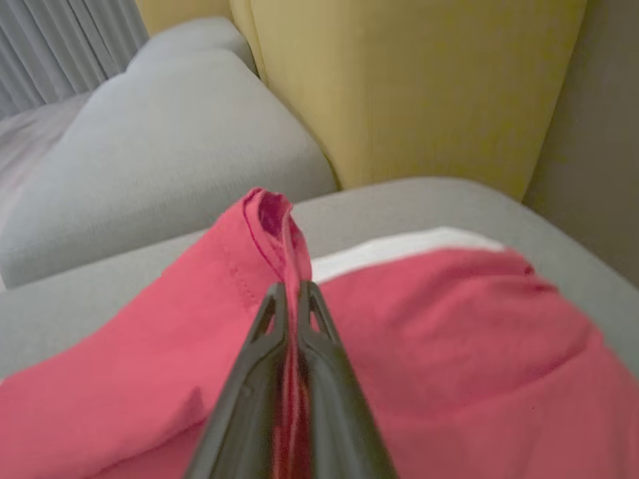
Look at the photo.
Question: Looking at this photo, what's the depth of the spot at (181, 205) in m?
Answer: 0.474 meters

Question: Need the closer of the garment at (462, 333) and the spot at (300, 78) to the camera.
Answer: the garment at (462, 333)

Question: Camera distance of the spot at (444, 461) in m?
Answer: 0.123 meters

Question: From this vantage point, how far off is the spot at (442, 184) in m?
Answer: 0.362 meters

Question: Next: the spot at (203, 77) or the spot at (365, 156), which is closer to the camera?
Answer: the spot at (365, 156)

